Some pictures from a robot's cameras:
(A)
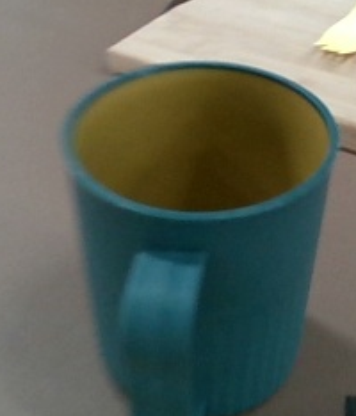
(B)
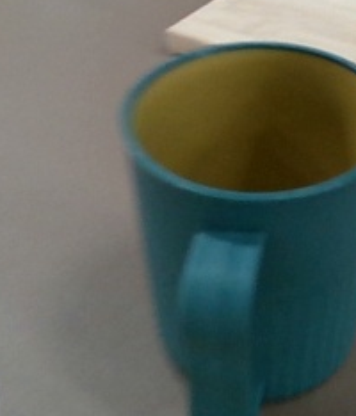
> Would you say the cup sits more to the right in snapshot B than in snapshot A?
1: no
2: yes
2
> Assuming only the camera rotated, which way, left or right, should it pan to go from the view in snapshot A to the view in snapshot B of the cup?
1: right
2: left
2
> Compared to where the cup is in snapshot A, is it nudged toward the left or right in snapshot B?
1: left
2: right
2
